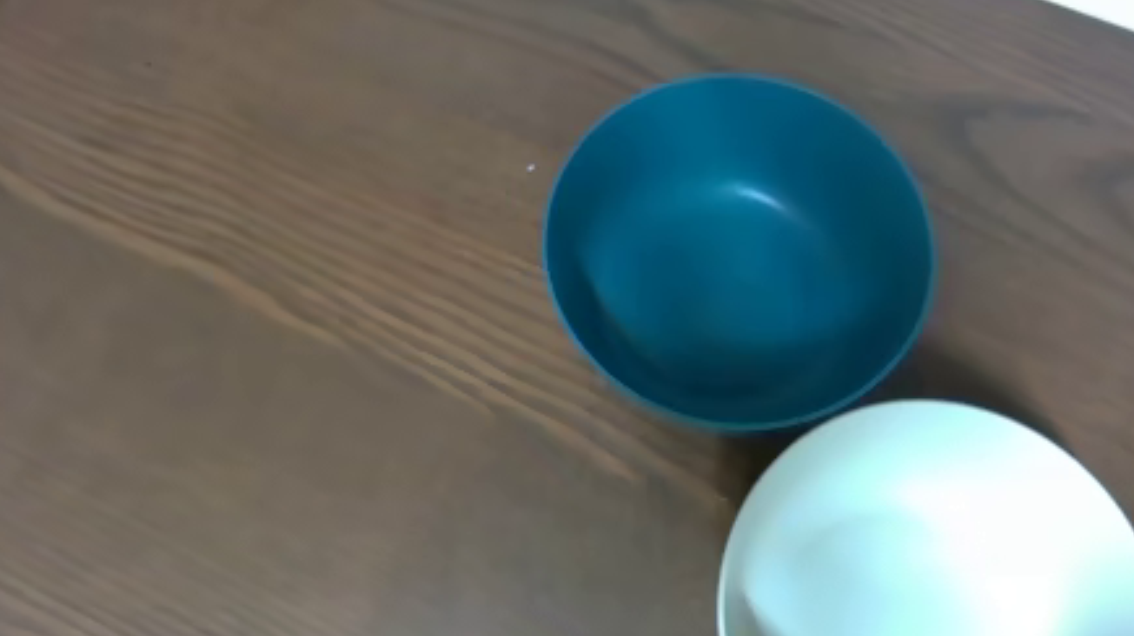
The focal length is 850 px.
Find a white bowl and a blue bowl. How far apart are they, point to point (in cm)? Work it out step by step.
White bowl: at (934, 561), depth ≈ 38.4 cm
Blue bowl: at (736, 228), depth ≈ 43.3 cm
Offset in the image plane ≈ 18.2 cm
Depth offset = 43.3 - 38.4 = 4.9 cm
Straight-line distance = √(offset in the image plane² + depth offset²) = √(18.2² + 4.9²) = 18.8 cm
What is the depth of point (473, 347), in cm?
41.8
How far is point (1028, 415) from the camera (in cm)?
40.5
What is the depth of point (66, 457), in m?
0.404
